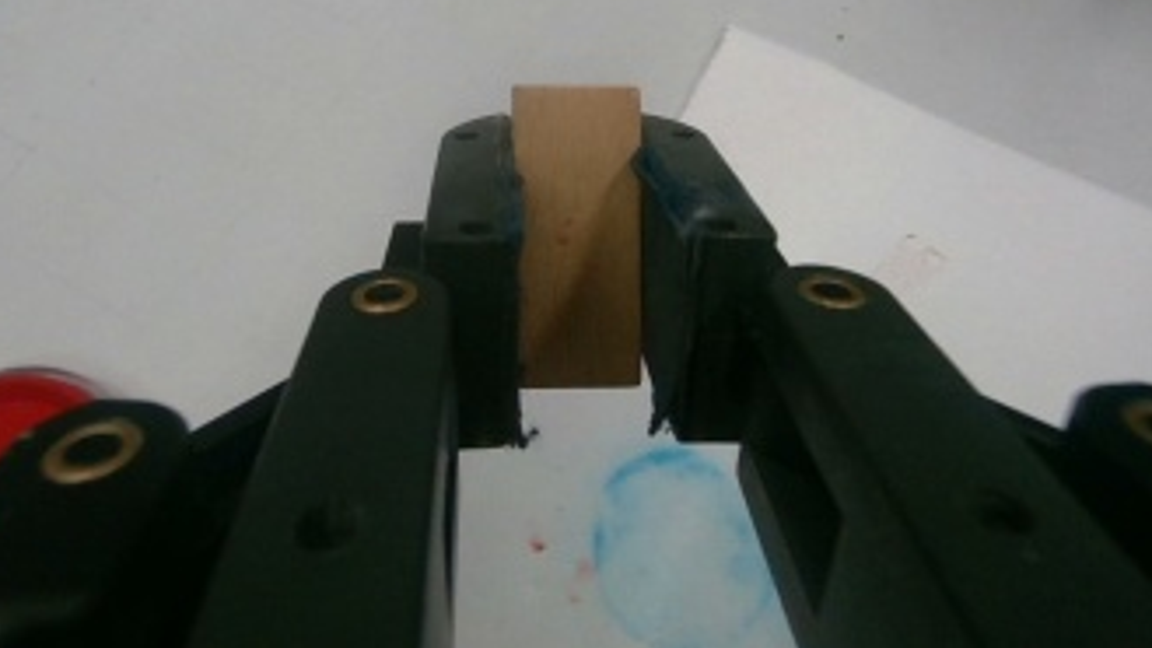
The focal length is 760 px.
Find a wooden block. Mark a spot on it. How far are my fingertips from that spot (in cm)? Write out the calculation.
Where the fingertips would meet: at (562, 198), depth ≈ 10.8 cm
Wooden block: at (579, 232), depth ≈ 10.1 cm
Forward = object depth - fingertip depth = 10.1 - 10.8 = -0.7 cm
Right of the fingertips ≈ 0.2 cm
Down from the fingertips ≈ 0.5 cm
Distance = sqrt(forward^2 + right^2 + down^2) = sqrt((-0.7)^2 + 0.2^2 + 0.5^2) = 0.9 cm
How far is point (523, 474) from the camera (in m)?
0.202
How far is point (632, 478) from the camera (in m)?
0.200
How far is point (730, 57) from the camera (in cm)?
24.8
